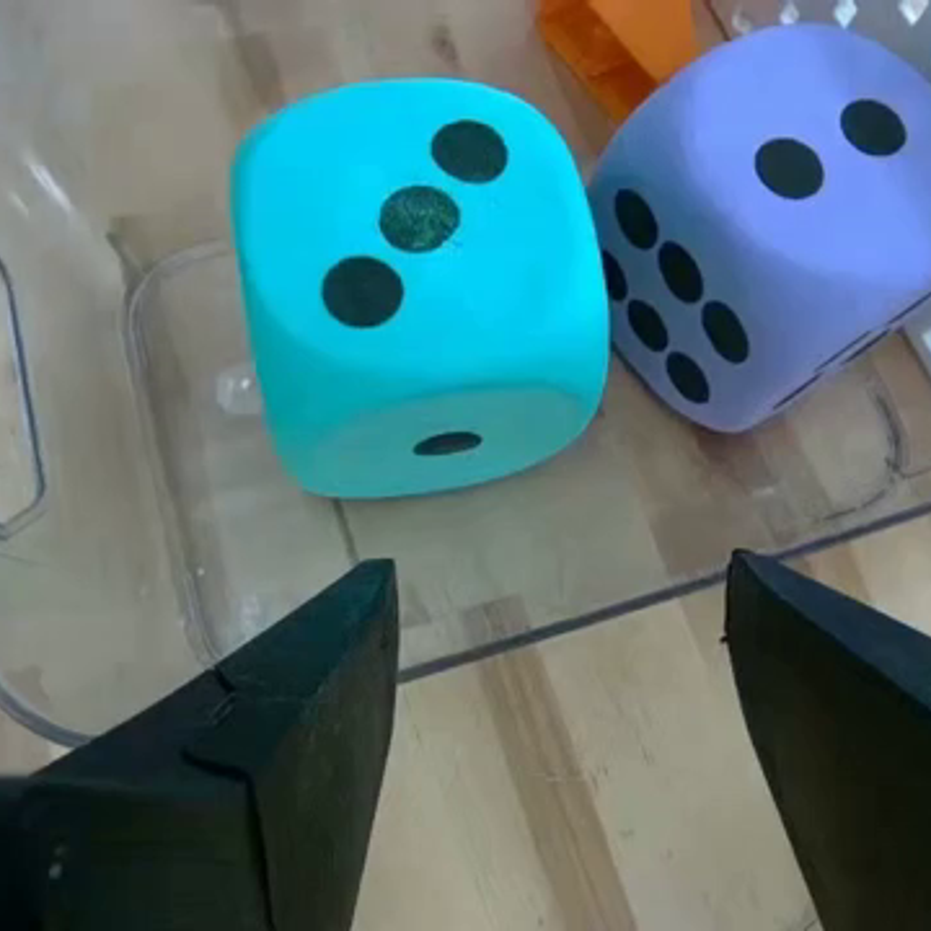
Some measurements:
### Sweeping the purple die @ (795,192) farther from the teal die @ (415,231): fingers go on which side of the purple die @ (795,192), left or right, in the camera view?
Left

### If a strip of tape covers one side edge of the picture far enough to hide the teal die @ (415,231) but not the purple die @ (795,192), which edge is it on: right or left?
Left

